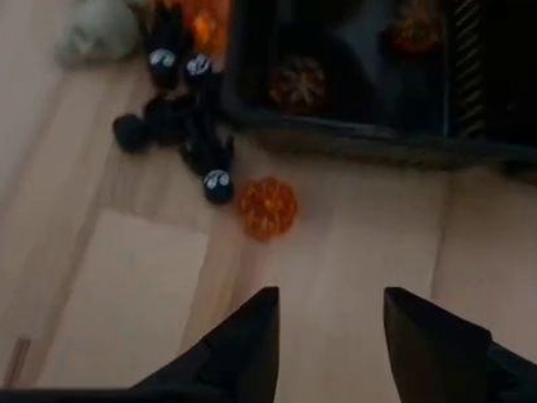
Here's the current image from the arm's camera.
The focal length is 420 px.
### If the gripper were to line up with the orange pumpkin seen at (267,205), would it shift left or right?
left

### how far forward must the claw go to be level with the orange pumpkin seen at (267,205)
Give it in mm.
64

